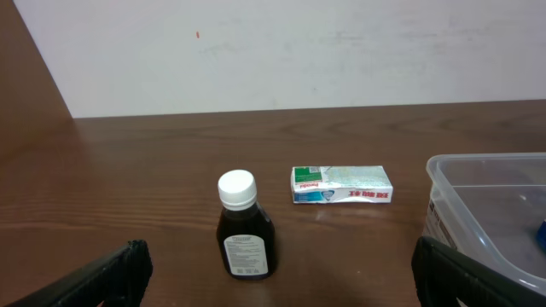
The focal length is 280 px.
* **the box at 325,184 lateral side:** right
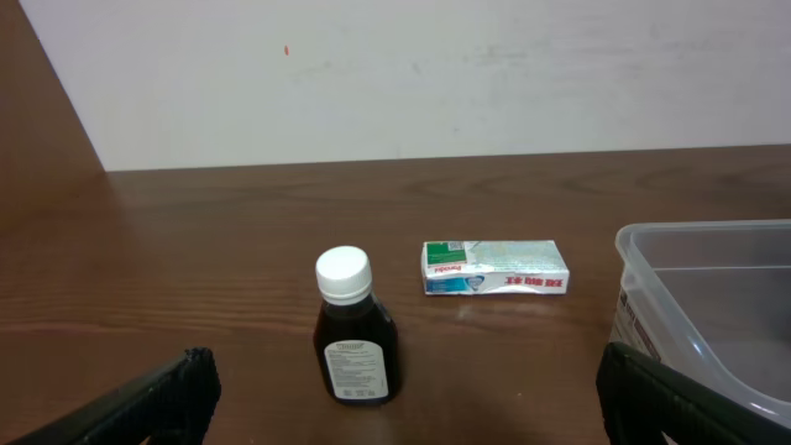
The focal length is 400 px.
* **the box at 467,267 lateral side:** right
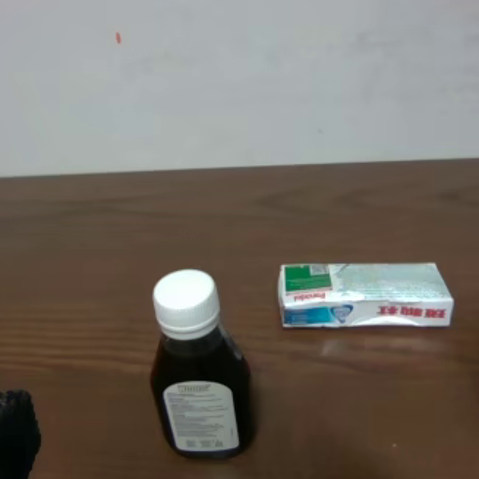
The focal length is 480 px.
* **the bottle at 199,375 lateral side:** left
